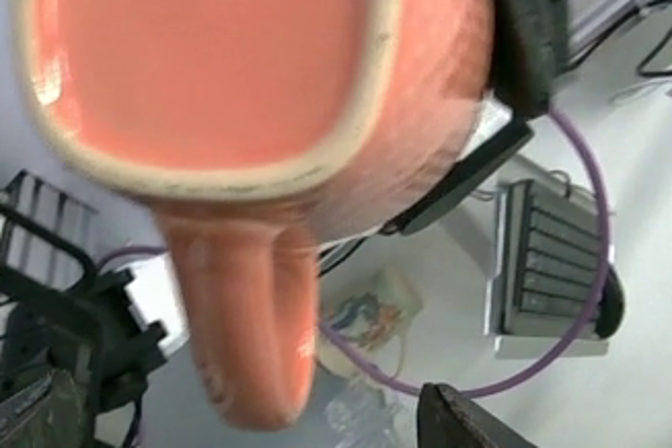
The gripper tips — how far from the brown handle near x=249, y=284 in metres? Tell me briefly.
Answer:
0.04 m away.
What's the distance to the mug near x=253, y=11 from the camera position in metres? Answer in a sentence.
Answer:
Its depth is about 0.10 m.
